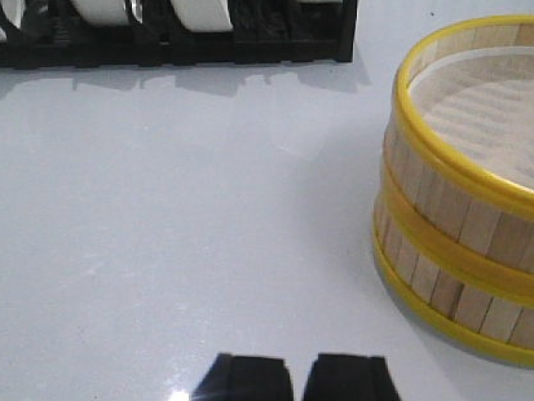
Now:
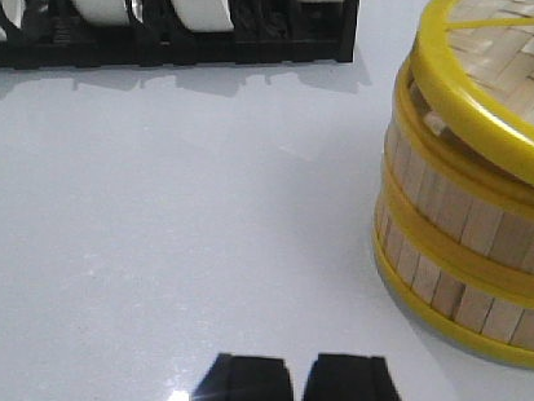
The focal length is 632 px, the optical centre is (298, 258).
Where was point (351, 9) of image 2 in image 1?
[349, 9]
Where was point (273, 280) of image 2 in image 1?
[272, 279]
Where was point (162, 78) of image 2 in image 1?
[161, 78]
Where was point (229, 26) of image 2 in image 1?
[228, 26]
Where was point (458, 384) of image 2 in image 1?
[457, 383]
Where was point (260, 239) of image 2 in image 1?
[259, 239]
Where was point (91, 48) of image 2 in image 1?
[90, 48]
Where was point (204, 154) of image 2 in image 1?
[204, 154]
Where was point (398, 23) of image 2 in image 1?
[398, 23]
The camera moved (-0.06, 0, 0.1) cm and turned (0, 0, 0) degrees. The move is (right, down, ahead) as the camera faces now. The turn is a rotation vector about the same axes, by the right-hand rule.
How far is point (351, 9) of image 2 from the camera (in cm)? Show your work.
Same point in image 1: (349, 9)
Lens distortion: small
Corrected for the turn = (349, 9) rotated by (0, 0, 0) degrees = (349, 9)
Parallax in x = 349 - 351 = -2 px, too small to triangulate
Depth by eye ~ 62.4 cm
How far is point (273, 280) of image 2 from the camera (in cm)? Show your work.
Same point in image 1: (272, 279)
Lens distortion: small
Corrected for the turn = (272, 279) rotated by (0, 0, 0) degrees = (272, 279)
Parallax in x = 272 - 273 = -1 px, too small to triangulate
Depth by eye ~ 44.2 cm
